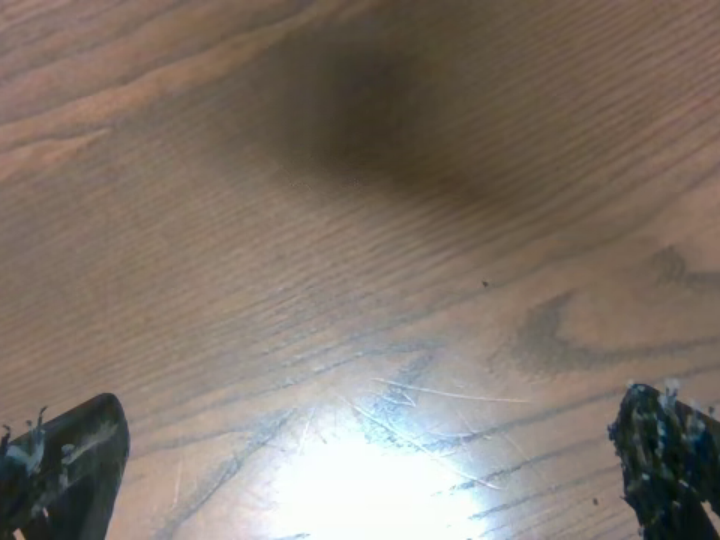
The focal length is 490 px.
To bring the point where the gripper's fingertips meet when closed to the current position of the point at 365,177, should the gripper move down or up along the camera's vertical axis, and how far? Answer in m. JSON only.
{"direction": "up", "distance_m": 0.083}

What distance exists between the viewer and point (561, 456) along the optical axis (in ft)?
0.809

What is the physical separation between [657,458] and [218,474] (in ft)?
0.754

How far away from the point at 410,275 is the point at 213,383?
11.9cm

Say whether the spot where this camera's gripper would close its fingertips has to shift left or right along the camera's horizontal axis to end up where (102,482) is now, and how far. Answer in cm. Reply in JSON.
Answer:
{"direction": "left", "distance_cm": 4.4}

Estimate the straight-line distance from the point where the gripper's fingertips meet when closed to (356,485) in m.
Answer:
0.175

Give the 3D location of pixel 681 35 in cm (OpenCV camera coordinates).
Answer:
(16.6, -12.1, 24.8)

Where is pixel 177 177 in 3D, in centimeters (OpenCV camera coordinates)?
(-9.9, -5.0, 26.3)

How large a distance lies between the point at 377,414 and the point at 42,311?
0.626 ft

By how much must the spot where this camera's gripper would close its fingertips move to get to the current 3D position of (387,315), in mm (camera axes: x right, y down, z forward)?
(15, -11, 159)

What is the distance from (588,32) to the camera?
251mm

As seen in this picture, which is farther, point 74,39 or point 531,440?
point 74,39

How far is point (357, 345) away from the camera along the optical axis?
0.254 m

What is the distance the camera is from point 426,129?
0.255m

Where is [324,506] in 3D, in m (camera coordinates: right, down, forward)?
(-0.018, 0.123, 0.253)

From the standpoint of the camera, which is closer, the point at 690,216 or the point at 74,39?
the point at 690,216

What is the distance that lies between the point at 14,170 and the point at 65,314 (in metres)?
0.086

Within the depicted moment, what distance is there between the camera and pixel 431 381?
0.252 m

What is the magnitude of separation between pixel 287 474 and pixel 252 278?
0.105m

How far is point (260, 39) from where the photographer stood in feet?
0.859

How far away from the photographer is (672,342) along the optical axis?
245 mm

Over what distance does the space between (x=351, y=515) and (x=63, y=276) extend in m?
0.201

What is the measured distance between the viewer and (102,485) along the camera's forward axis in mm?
83

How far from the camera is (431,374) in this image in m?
0.252
